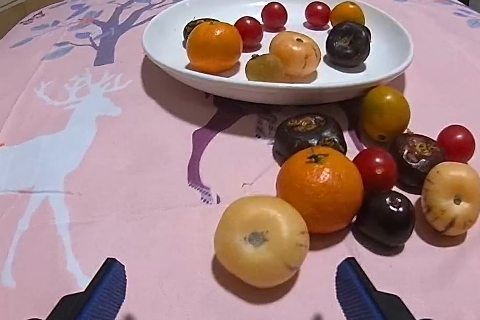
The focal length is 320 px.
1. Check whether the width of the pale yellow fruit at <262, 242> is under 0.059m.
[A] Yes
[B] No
A
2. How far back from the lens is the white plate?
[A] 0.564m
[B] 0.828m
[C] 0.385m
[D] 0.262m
D
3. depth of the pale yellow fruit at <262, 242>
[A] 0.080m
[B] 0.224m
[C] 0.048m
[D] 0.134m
D
